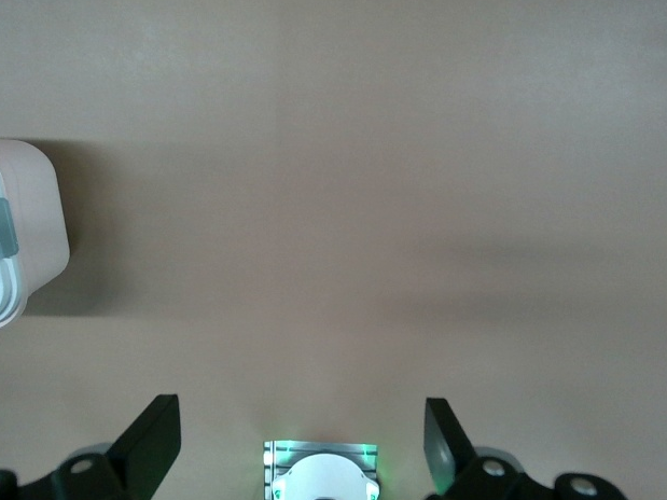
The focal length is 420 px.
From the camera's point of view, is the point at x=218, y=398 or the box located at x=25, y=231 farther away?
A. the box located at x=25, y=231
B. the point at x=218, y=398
B
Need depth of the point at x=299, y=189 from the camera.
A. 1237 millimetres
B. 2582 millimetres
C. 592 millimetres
C
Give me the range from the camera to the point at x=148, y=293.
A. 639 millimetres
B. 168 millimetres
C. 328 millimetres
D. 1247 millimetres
A
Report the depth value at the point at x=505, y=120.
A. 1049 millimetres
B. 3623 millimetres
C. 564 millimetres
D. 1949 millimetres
C
